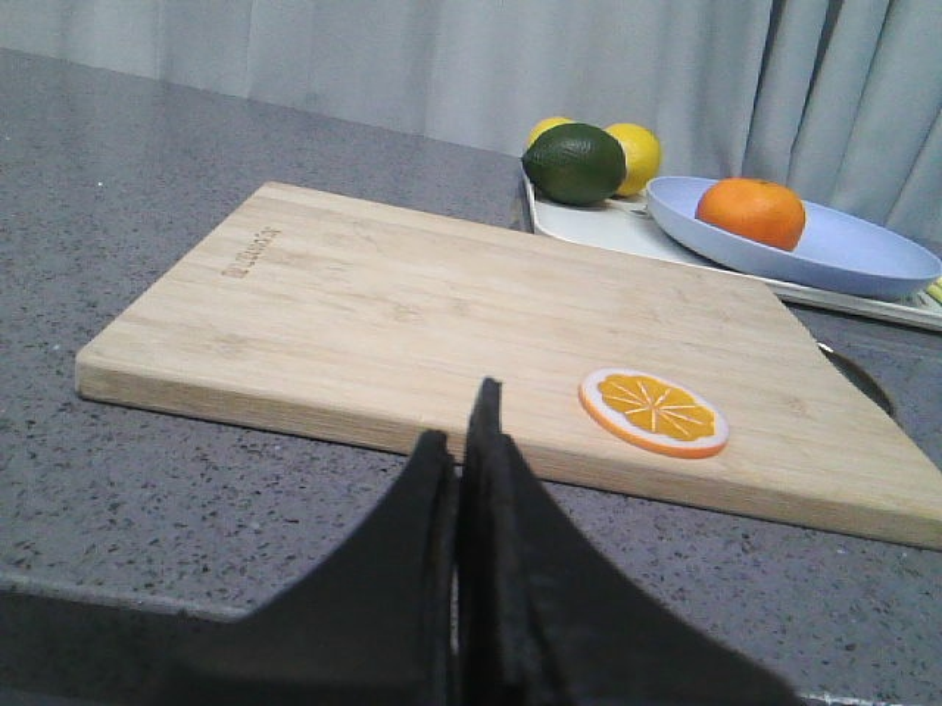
Check which of the cutting board and the plate is farther from the camera.

the plate

how big is the orange near 757,209 lengthwise

2.9 in

